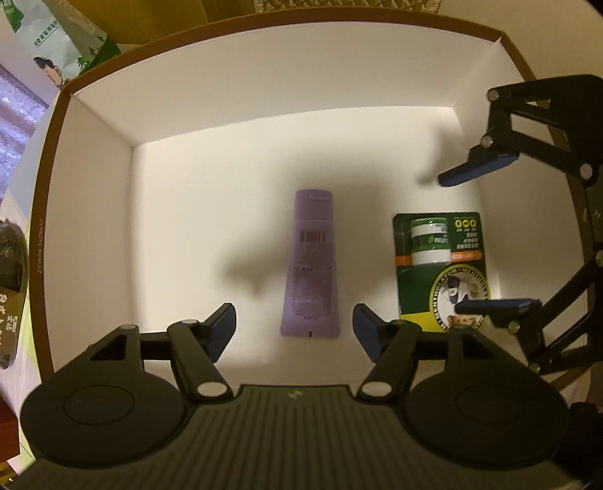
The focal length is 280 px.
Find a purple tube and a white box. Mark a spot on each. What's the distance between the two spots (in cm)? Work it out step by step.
Purple tube: pixel (311, 264), depth ~ 20.0 cm
White box: pixel (94, 211), depth ~ 18.1 cm
Difference across the image ~ 17.5 cm
Depth difference = 20.0 - 18.1 = 1.9 cm
Distance = sqrt(difference across the image**2 + depth difference**2) = sqrt(17.5**2 + 1.9**2) = 17.6 cm
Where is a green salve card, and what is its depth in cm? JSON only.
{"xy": [439, 264], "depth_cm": 20.1}
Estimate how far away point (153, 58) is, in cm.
14.3
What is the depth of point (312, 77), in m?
0.196
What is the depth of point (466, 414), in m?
0.045
